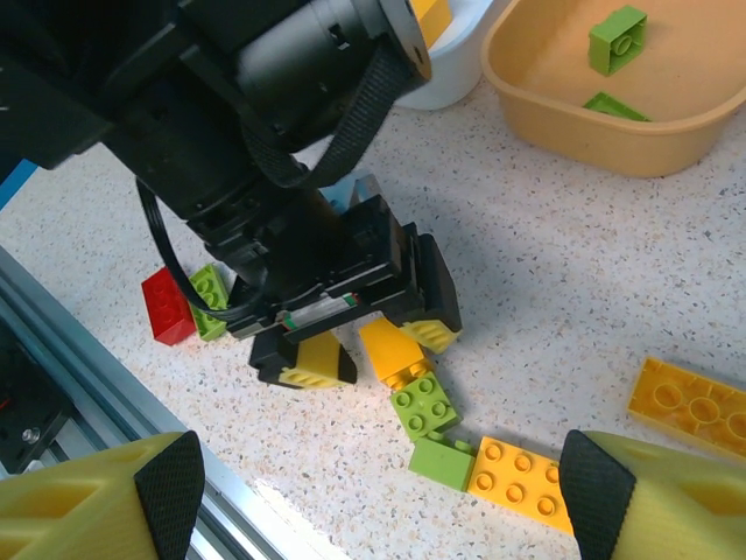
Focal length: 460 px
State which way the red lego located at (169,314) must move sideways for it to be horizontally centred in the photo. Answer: Right.
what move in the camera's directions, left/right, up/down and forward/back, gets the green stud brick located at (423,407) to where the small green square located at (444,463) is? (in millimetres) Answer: 8 mm right, 23 mm down, 28 mm back.
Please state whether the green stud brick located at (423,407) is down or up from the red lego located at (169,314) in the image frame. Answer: Down.
